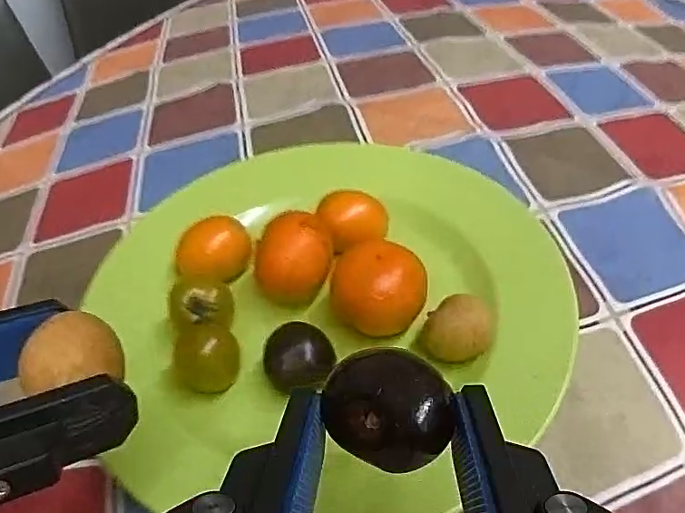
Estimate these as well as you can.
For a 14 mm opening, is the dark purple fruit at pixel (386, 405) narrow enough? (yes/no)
No.
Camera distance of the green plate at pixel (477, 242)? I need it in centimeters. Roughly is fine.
26 cm or so.
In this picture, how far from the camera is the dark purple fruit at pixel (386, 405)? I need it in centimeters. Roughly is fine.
It's 11 cm away.
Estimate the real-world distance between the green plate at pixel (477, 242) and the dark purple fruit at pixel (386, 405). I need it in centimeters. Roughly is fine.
It's about 16 cm.
